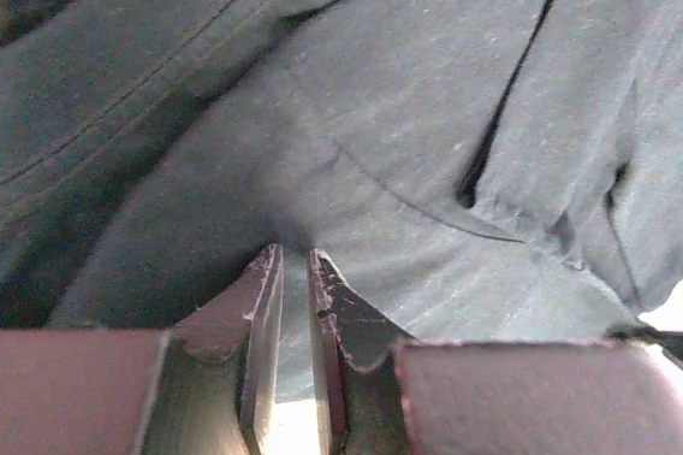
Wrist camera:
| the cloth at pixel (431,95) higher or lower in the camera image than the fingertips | higher |
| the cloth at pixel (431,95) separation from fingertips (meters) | 0.068 |
